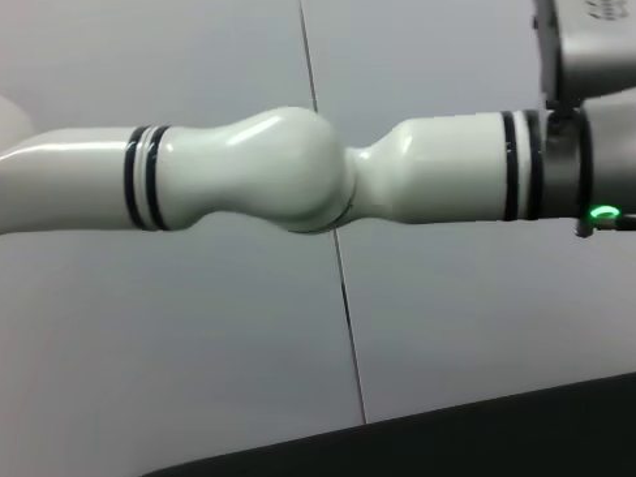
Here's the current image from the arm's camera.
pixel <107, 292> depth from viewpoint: 78cm
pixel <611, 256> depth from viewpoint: 85cm
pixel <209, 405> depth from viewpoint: 81cm
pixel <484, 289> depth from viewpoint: 84cm
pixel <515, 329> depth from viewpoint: 85cm
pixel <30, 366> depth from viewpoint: 78cm
